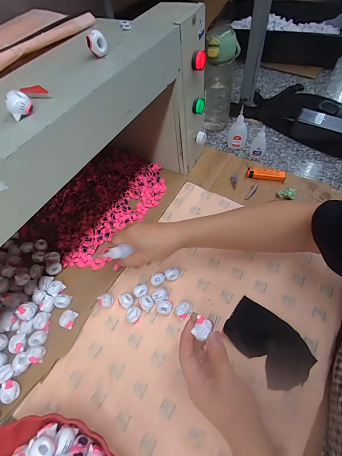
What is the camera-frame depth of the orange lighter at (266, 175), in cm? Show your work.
Opposite edges: (246, 172), (286, 176)
Physical size across the line of sight: about 8.8 cm
Size in pixels = sqrt((286 - 246)^2 + (176 - 172)^2) = 40 px
Focal length: about 240 px
Distance = focal length * physical size / size in pixels = 240 * 8.8 / 40 = 52.8 cm
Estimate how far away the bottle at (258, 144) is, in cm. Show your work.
Opposite edges: (264, 126), (254, 158)
Physical size across the line of sight: about 7.7 cm
Size in pixels = sqrt((264 - 254)^2 + (158 - 126)^2) = 34 px
Distance = focal length * physical size / size in pixels = 240 * 7.7 / 34 = 54.4 cm
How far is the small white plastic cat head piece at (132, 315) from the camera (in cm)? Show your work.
Opposite edges: (137, 306), (130, 323)
Physical size across the line of sight: about 2.9 cm
Size in pixels = sqrt((137 - 130)^2 + (323 - 306)^2) = 18 px
Distance = focal length * physical size / size in pixels = 240 * 2.9 / 18 = 38.7 cm
